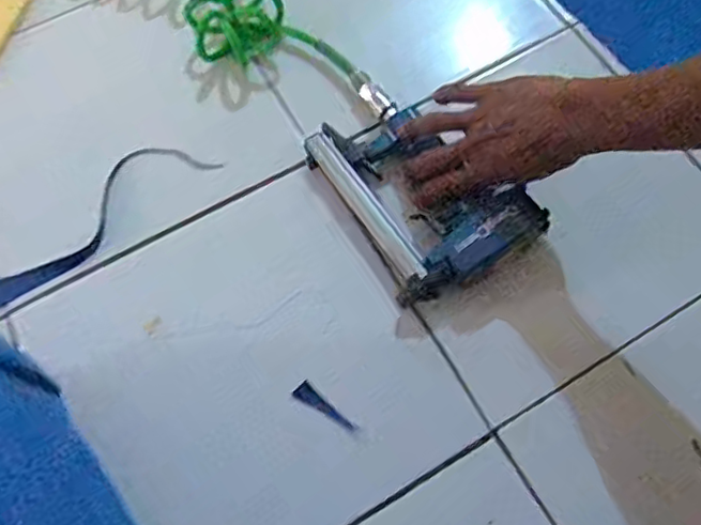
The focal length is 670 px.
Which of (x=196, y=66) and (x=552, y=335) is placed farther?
(x=196, y=66)

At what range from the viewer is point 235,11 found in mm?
681

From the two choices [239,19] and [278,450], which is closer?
[278,450]

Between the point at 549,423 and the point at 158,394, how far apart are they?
31.0 centimetres

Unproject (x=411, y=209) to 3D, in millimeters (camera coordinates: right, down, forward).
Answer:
(56, -49, 601)

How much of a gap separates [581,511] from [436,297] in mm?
199

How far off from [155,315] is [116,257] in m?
0.08

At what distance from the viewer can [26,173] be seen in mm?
667

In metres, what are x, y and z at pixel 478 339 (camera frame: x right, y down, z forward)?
(0.107, 0.064, 0.548)

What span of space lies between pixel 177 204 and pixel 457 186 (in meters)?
0.26

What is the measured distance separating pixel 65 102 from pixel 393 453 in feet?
1.55

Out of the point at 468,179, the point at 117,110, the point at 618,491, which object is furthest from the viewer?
the point at 117,110

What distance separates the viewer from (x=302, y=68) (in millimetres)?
662

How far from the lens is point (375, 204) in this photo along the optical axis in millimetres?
584

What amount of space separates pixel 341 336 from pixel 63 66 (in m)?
0.42

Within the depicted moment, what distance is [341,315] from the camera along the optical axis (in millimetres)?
563

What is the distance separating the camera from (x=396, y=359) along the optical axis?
21.56 inches

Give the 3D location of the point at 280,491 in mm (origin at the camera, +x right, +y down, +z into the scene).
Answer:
(-52, 175, 526)

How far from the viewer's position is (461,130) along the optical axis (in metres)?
0.56

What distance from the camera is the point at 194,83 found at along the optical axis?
2.247ft

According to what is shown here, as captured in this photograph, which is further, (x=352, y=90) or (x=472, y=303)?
(x=352, y=90)

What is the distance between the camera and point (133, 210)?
63.2 centimetres

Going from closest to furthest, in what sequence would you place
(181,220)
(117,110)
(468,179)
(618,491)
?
(618,491), (468,179), (181,220), (117,110)
